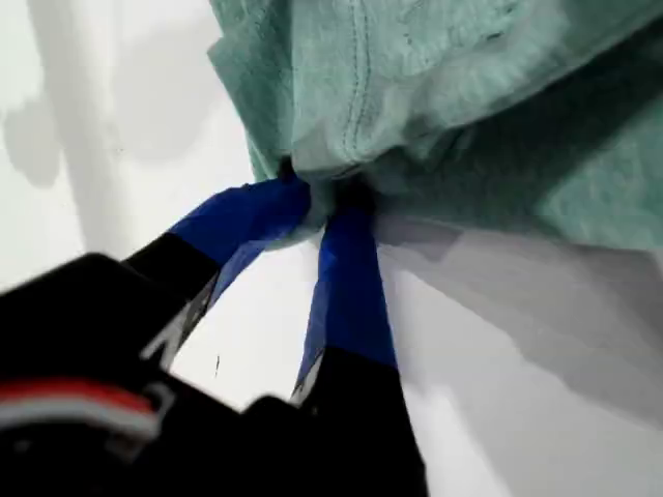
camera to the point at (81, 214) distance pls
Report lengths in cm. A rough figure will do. 32cm
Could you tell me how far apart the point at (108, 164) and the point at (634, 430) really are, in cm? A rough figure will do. 26cm
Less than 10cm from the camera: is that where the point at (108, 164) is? no
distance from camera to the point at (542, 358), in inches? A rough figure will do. 5in
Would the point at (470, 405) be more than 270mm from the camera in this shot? no
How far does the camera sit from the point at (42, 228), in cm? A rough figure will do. 37cm
